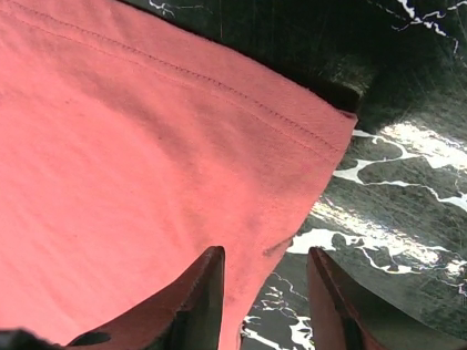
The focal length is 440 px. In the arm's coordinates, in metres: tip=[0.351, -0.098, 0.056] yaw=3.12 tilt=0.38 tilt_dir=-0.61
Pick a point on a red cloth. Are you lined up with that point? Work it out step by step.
Red cloth: pixel (93, 144)
Spot straight below the gripper: (296, 189)
Error right in the image: about -0.099 m
Error up in the image: about 0.004 m
Image right, in the arm's axes = (cos(yaw), sin(yaw)) = (cos(3.12), sin(3.12)) = (-1.000, 0.022)
Image up, in the arm's axes = (-sin(yaw), cos(yaw)) = (-0.022, -1.000)
Move = error right * image right + error up * image up = -0.099 * (-1.000, 0.022) + 0.004 * (-0.022, -1.000) = (0.099, -0.006) m
New position = tip + move = (0.351, -0.098) + (0.099, -0.006) = (0.450, -0.104) m
Length of the move = sqrt(0.099^2 + (-0.006)^2) = 0.099 m
Lined up (within 0.02 m)? 0.099 >= 0.02, so no
